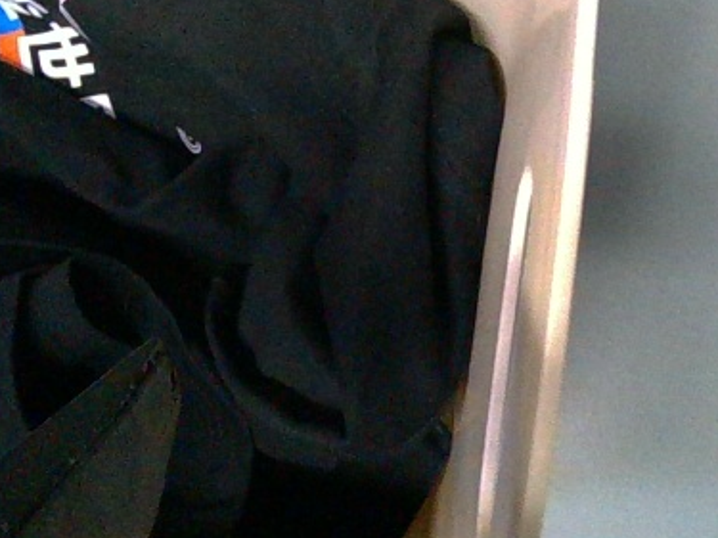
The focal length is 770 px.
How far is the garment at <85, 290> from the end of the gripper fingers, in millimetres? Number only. 212
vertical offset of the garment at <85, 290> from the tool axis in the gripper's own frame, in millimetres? down by 100
